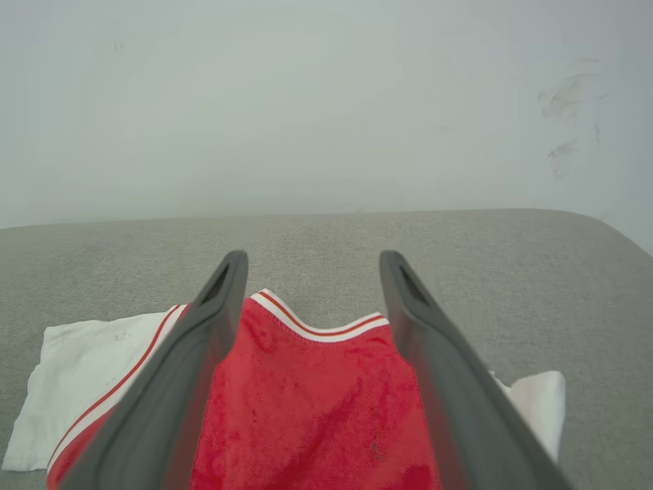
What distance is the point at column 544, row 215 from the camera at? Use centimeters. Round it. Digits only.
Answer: 47
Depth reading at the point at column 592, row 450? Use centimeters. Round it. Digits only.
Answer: 21
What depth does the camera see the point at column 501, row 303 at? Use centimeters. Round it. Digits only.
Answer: 32
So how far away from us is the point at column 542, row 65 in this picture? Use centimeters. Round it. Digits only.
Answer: 53
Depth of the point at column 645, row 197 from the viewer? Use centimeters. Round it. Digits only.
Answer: 64
